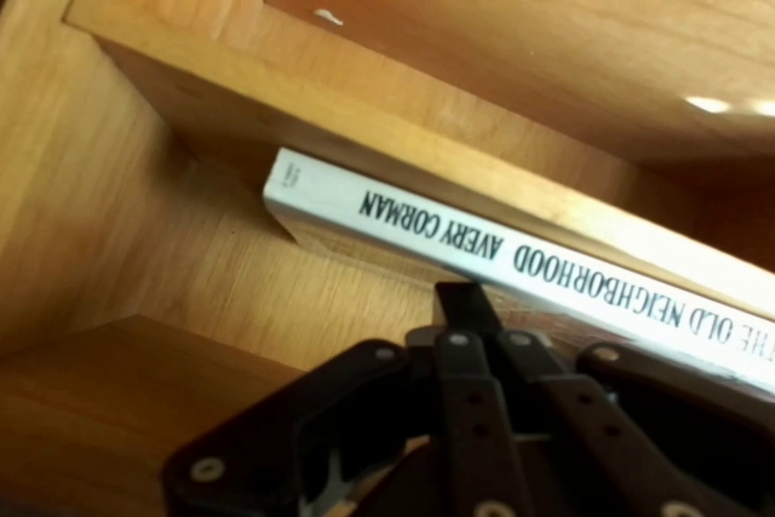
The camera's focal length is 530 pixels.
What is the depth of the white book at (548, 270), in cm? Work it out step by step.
Real size ≈ 1.8 cm
Edge pixels: (536, 306), (558, 244)
Apparent size = sqrt((558 - 536)^2 + (306 - 244)^2) = 66 px
Distance = focal length * real size / apparent size = 530 * 1.8 / 66 = 14.5 cm
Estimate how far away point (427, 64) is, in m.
0.26
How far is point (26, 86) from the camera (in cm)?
10.9
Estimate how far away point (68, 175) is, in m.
0.12
